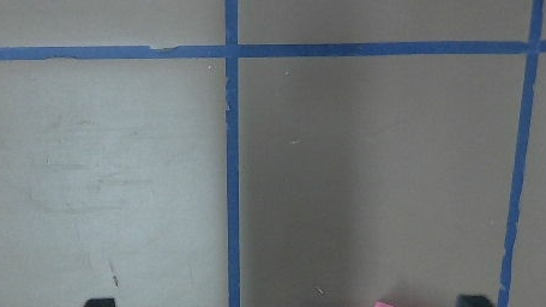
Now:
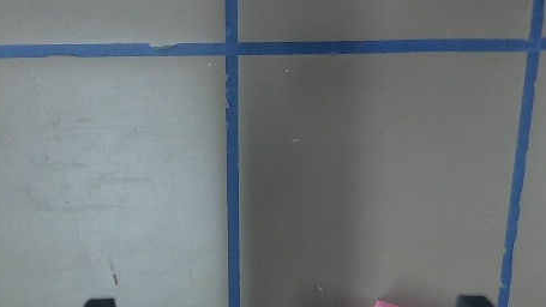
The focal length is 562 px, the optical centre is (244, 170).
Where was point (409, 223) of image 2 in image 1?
[409, 225]
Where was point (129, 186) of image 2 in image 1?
[129, 188]
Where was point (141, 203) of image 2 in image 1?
[141, 204]
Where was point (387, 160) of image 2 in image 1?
[386, 161]
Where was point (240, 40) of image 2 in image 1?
[240, 42]
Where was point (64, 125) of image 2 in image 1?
[64, 127]
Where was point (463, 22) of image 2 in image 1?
[463, 24]
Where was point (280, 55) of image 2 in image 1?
[280, 57]
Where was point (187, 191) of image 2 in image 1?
[187, 193]
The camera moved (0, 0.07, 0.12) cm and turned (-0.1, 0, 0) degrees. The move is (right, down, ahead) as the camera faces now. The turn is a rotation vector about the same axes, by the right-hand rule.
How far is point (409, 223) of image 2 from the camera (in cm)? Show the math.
In image 1: (409, 225)
Lens distortion: small
Without the rotation = (409, 225) rotated by (0.1, 0, 0) degrees = (409, 224)
Disparity in y = 224 − 223 = 1 px, too small to triangulate
Depth by eye ≈ 47.6 cm
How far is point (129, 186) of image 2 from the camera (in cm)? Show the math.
In image 1: (129, 188)
Lens distortion: small
Without the rotation = (129, 188) rotated by (0.1, 0, 0) degrees = (129, 187)
Disparity in y = 187 − 186 = 1 px, too small to triangulate
Depth by eye ≈ 46.1 cm
